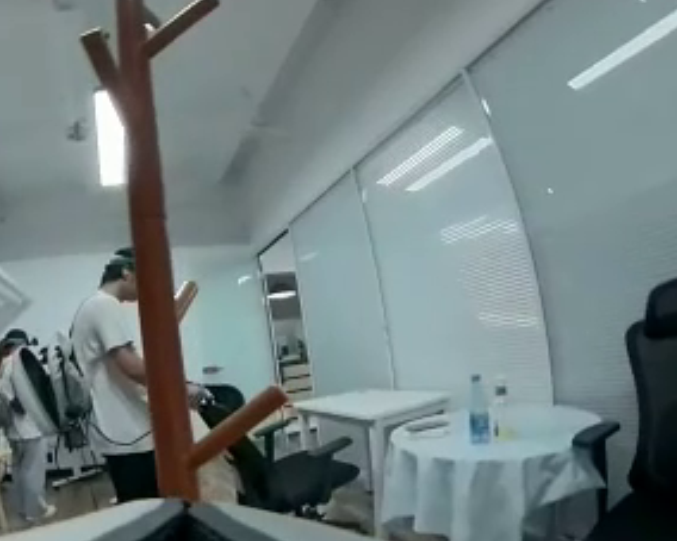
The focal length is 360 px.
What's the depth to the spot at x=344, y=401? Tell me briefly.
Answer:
Measured from the camera, the spot at x=344, y=401 is 2.33 m away.
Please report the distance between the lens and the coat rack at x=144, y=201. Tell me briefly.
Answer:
The distance between the lens and the coat rack at x=144, y=201 is 0.27 m.
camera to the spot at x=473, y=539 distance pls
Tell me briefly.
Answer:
The spot at x=473, y=539 has a depth from the camera of 0.99 m.
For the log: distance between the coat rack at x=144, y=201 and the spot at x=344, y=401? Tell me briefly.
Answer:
The distance of the coat rack at x=144, y=201 from the spot at x=344, y=401 is about 2.25 m.
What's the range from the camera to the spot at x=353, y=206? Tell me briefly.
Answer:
The camera is separated from the spot at x=353, y=206 by 2.94 m.
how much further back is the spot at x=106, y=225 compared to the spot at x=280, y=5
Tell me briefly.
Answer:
The spot at x=106, y=225 is farther from the camera than the spot at x=280, y=5 by 1.21 m.
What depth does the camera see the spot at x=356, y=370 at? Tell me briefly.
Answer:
The spot at x=356, y=370 has a depth from the camera of 2.93 m.
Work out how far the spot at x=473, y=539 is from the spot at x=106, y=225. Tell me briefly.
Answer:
The spot at x=106, y=225 lies at a distance from the spot at x=473, y=539 of about 4.31 m.
